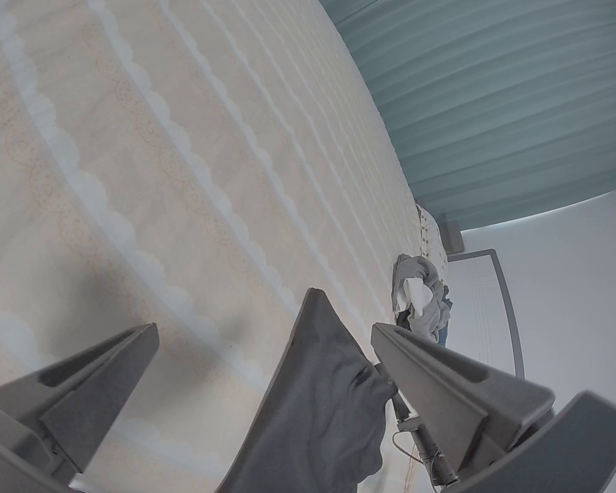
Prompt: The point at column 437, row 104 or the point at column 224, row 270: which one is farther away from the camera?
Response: the point at column 437, row 104

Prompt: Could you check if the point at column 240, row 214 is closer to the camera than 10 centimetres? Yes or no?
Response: no

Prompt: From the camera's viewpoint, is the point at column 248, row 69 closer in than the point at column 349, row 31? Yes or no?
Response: yes

